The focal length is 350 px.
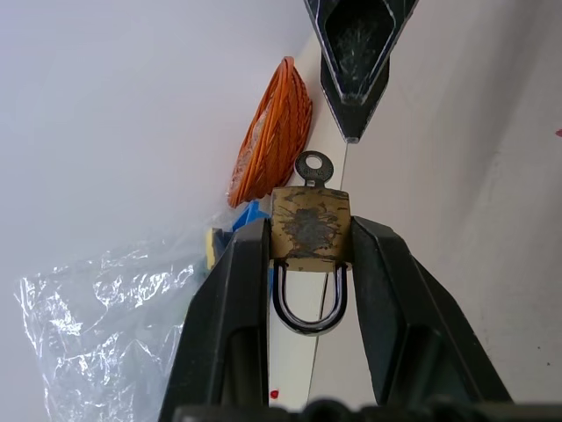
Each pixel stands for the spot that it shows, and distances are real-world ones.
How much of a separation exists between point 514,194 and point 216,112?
0.681 m

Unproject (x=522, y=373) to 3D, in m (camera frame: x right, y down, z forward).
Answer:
(0.089, 0.059, 0.126)

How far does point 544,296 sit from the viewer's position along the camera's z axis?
12.7cm

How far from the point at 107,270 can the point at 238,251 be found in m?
0.533

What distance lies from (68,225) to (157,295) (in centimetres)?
22.6

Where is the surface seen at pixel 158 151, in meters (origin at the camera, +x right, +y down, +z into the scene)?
(-0.244, -0.124, 0.692)

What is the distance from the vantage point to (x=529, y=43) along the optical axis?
174 mm

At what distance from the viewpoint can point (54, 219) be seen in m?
0.583

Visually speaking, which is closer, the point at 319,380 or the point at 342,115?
the point at 342,115

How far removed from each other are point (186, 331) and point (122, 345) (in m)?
0.506

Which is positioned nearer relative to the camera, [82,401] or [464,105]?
[464,105]

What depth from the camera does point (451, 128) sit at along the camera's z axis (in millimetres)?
210

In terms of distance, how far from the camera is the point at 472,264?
16.3cm

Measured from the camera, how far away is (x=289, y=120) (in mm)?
493

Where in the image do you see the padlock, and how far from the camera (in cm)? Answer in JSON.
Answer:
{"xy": [308, 224], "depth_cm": 9.5}

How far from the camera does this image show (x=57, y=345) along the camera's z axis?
0.494m

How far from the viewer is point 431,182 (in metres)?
0.212

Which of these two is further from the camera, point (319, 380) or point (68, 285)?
point (68, 285)
